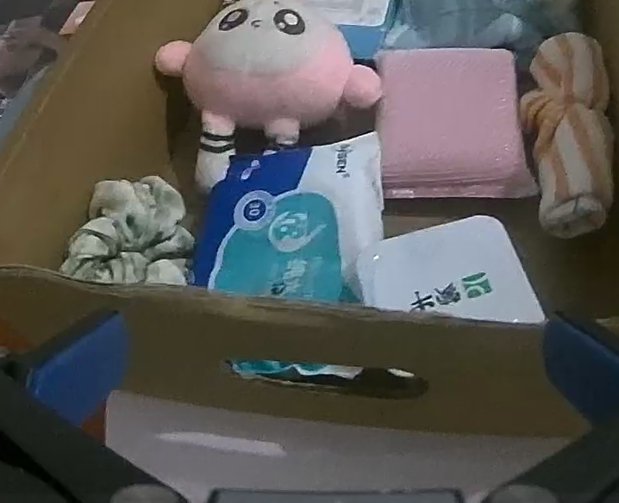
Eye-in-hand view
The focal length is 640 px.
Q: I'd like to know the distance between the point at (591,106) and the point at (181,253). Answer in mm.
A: 226 mm
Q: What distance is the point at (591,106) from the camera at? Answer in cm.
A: 31.3 cm
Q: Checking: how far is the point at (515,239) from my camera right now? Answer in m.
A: 0.314 m
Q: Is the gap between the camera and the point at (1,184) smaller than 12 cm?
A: Nope
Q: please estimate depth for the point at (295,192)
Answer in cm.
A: 29.5 cm
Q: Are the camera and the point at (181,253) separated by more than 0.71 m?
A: Nope
